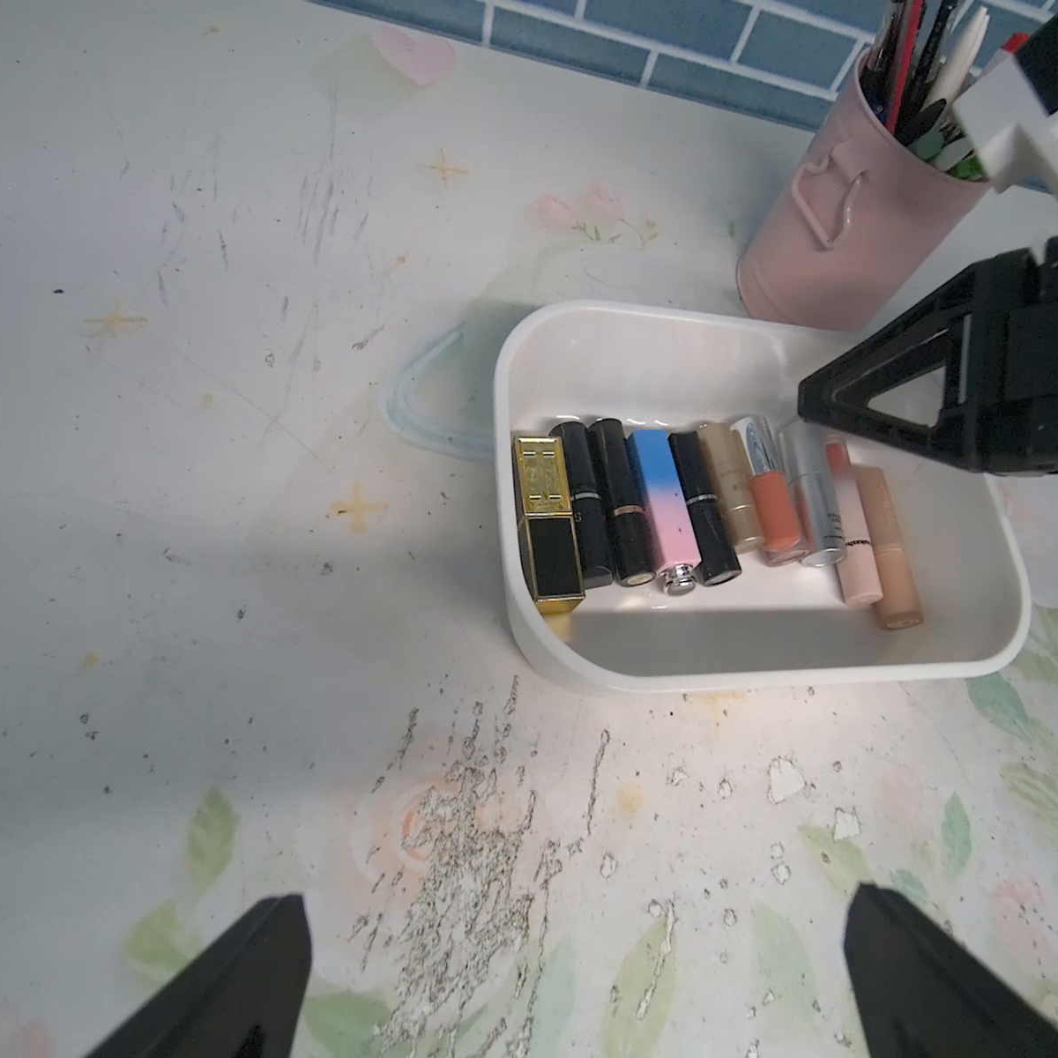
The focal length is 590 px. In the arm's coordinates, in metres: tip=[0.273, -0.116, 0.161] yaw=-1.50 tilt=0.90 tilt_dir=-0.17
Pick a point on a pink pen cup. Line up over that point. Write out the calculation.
Pink pen cup: pixel (838, 231)
Spot straight below the gripper: (461, 862)
Gap right in the image ≈ 0.172 m
Gap up in the image ≈ 0.286 m
Image right, in the arm's axes = (cos(yaw), sin(yaw)) = (cos(-1.50), sin(-1.50)) = (0.071, -0.997)
Image up, in the arm's axes = (-sin(yaw), cos(yaw)) = (0.997, 0.071)
Move = gap right * image right + gap up * image up = 0.172 * (0.071, -0.997) + 0.286 * (0.997, 0.071) = (0.297, -0.151) m
Target = tip + move = (0.273, -0.116) + (0.297, -0.151) = (0.570, -0.267) m
Distance to move = sqrt(0.297^2 + (-0.151)^2) = 0.333 m
Lined up to begin with (within 0.02 m)? 0.333 >= 0.02, so no
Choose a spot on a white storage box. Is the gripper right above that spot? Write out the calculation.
White storage box: pixel (662, 315)
Spot straight below the gripper: (461, 862)
Gap right in the image ≈ 0.069 m
Gap up in the image ≈ 0.215 m
Image right, in the arm's axes = (cos(yaw), sin(yaw)) = (cos(-1.50), sin(-1.50)) = (0.071, -0.997)
Image up, in the arm's axes = (-sin(yaw), cos(yaw)) = (0.997, 0.071)
Move = gap right * image right + gap up * image up = 0.069 * (0.071, -0.997) + 0.215 * (0.997, 0.071) = (0.219, -0.054) m
Target = tip + move = (0.273, -0.116) + (0.219, -0.054) = (0.492, -0.170) m
Distance to move = sqrt(0.219^2 + (-0.054)^2) = 0.226 m
Lined up (within 0.02 m)? 0.226 >= 0.02, so no
